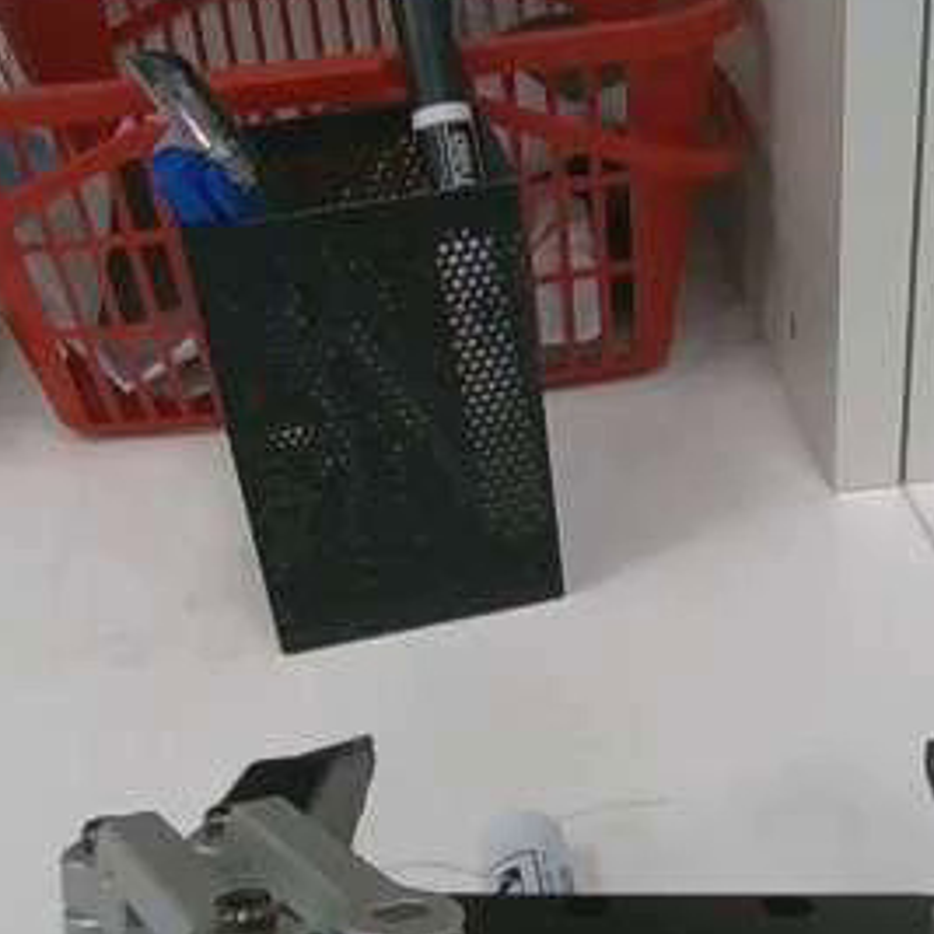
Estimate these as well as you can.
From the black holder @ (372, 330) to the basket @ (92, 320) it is 5.6 inches.
